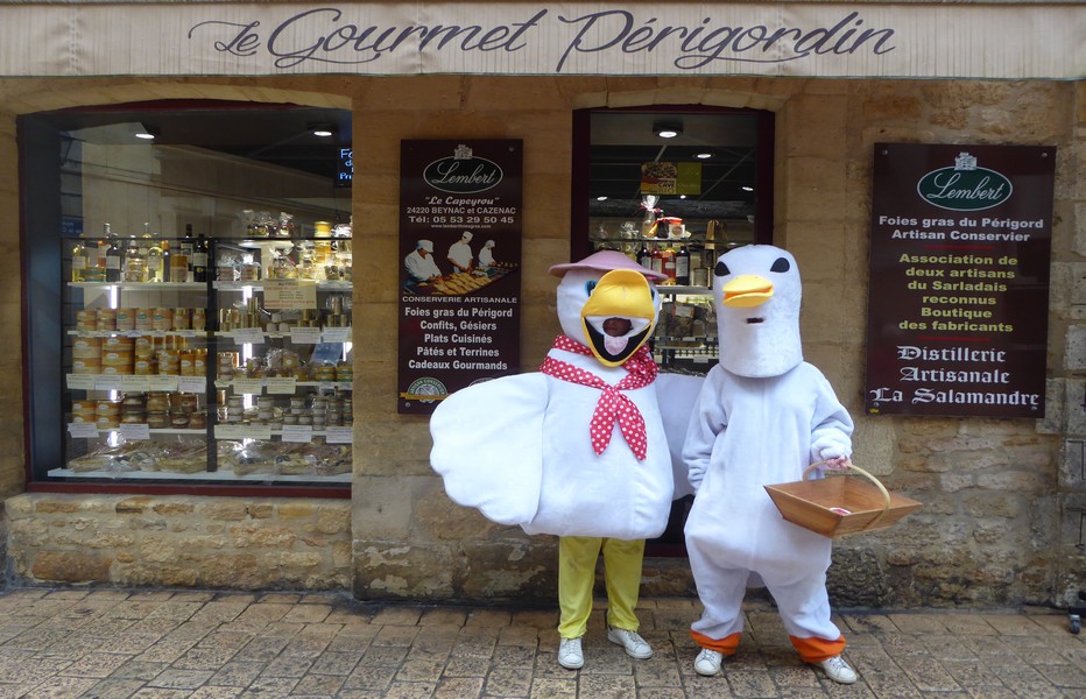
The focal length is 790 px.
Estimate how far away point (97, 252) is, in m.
5.148
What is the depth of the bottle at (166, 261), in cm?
514.6
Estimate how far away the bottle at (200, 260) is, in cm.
510.9
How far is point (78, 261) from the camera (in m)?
5.109
